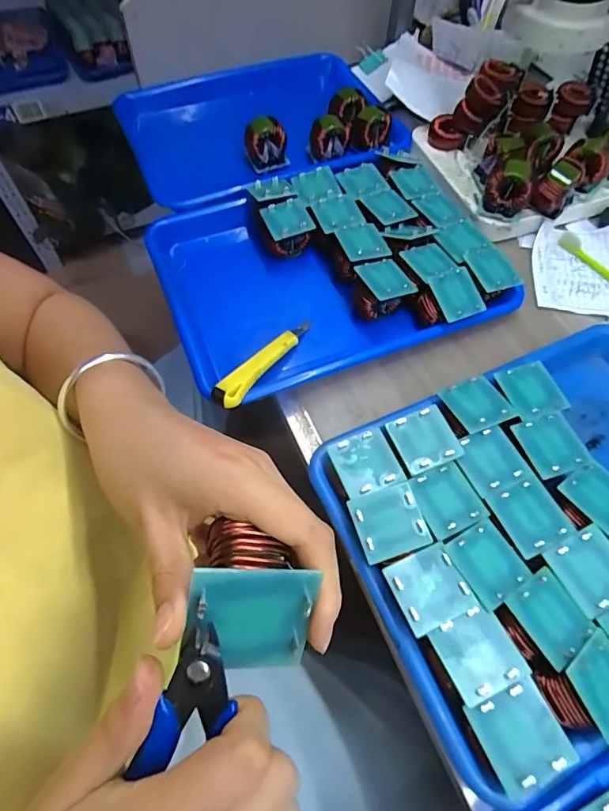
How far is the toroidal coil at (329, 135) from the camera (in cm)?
55.7
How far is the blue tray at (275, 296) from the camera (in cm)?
46.4
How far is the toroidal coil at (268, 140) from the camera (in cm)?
56.1
